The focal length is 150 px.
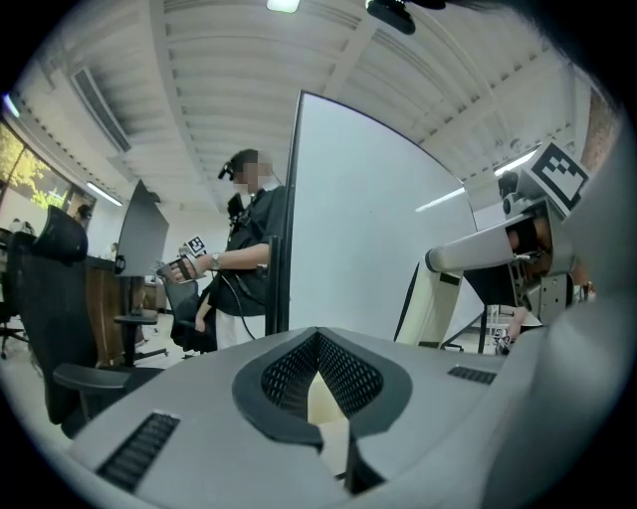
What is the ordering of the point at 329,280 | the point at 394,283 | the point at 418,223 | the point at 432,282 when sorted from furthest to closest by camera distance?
the point at 418,223
the point at 394,283
the point at 329,280
the point at 432,282

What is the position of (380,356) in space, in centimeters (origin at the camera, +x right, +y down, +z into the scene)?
(3.1, 5.3, 6.5)

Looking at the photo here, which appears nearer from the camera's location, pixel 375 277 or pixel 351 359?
pixel 351 359

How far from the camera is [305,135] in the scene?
0.341 metres

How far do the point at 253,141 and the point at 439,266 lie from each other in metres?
2.843

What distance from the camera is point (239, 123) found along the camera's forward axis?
5.324 feet

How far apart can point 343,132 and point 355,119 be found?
0.154 meters

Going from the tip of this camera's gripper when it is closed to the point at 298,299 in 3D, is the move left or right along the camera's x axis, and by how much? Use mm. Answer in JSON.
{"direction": "left", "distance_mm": 47}

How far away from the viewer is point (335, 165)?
0.358 metres

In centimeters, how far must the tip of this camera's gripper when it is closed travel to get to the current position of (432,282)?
10.9

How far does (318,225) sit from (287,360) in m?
0.262

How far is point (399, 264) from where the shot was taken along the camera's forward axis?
1.220ft

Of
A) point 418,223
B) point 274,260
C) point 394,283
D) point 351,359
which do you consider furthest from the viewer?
point 418,223

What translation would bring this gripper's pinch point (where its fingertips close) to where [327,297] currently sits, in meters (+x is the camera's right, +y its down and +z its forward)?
(0.008, 0.032, 0.171)

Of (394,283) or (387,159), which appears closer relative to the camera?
(394,283)

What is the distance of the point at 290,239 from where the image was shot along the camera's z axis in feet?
0.895

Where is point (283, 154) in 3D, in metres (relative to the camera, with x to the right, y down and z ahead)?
(-0.636, -1.729, 2.303)

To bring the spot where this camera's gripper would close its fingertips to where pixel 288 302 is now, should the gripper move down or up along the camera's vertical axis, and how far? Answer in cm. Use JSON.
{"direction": "down", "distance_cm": 3.1}

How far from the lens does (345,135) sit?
1.340ft

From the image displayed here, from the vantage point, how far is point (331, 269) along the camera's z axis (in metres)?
0.296

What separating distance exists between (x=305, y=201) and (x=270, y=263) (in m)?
0.150

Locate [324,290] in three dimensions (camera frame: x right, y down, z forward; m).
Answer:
(0.010, 0.072, 0.282)

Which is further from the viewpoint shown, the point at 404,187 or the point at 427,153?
the point at 427,153

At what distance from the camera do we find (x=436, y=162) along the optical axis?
73.1cm

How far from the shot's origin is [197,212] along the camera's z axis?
115.68 inches

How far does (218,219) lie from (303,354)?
13.029 ft

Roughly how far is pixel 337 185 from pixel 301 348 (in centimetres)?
35.1
